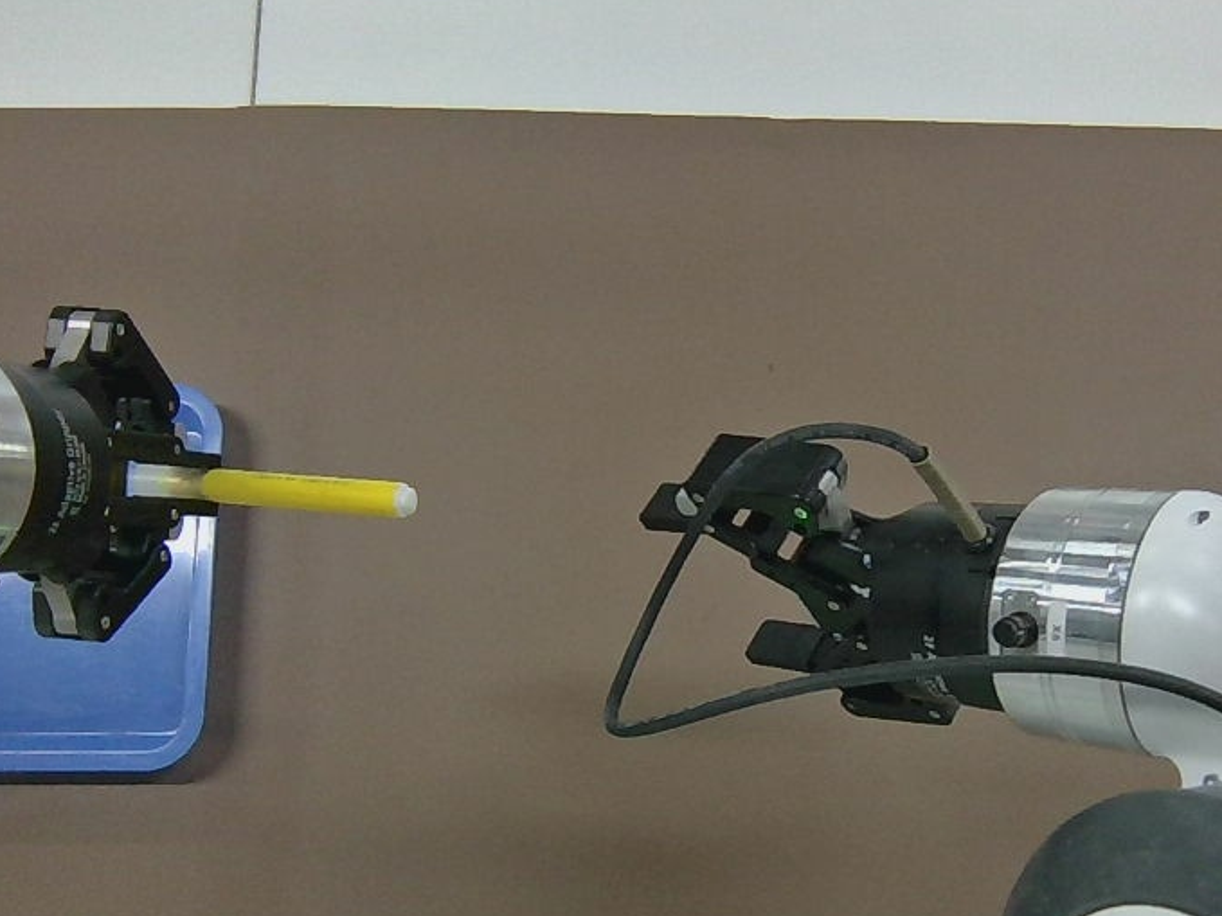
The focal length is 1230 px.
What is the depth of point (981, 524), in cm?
43.2
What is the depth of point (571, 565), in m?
0.89
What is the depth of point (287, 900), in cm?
84.8
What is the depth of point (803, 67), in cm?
93.7
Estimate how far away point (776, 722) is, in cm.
86.9
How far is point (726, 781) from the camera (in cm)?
86.4
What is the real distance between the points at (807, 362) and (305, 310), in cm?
36.9
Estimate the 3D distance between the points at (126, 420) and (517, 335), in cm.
43.8
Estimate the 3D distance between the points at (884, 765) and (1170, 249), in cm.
44.4
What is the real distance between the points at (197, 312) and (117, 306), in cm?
5.7
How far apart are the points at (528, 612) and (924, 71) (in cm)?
50.8
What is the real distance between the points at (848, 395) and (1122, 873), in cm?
64.8
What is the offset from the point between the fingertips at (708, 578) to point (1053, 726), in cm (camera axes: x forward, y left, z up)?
-13.9, -12.2, -5.1
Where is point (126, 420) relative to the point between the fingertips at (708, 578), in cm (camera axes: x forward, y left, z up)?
-5.5, 23.1, 6.3
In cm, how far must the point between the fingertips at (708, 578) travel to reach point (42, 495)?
25.8
